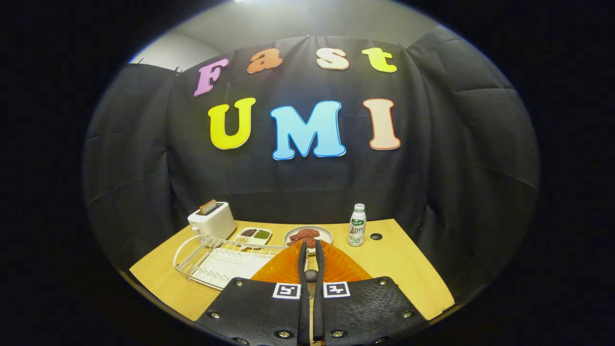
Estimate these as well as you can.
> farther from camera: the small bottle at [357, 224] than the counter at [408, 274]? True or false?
True.
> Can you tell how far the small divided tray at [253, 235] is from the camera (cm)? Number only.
63.3
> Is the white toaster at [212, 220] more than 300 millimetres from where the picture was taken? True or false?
True.
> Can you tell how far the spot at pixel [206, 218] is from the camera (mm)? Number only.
509
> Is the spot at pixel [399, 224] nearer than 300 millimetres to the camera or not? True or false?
False.
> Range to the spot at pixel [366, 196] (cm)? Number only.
74.6
